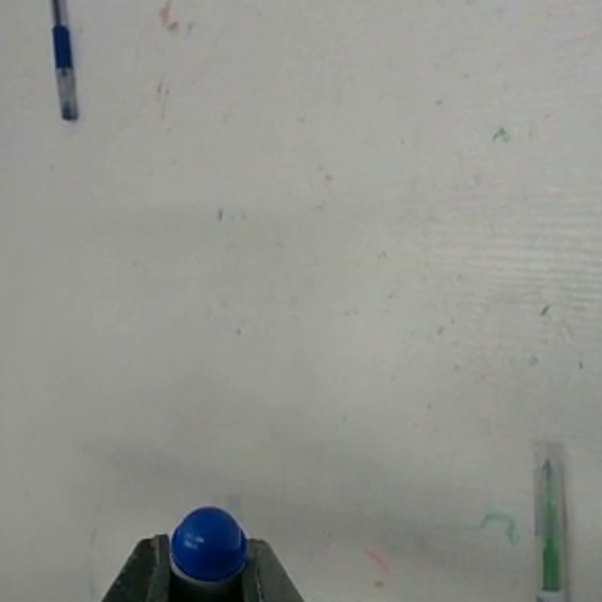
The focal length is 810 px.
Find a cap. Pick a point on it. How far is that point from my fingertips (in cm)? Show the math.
Where the fingertips would meet: at (208, 517), depth ≈ 14.9 cm
Cap: at (211, 549), depth ≈ 11.9 cm
Ahead = object depth − fingertip depth = 11.9 − 14.9 = -3.0 cm
Right of the fingertips ≈ 0.1 cm
Down from the fingertips ≈ 0.1 cm
Total distance = √(ahead² + right² + down²) = √((-3.0)² + 0.1² + 0.1²) = 3.0 cm
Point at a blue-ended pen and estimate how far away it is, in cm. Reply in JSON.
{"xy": [66, 82], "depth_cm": 52.5}
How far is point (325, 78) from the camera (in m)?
0.362
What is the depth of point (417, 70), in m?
0.325
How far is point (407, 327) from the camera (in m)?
0.333
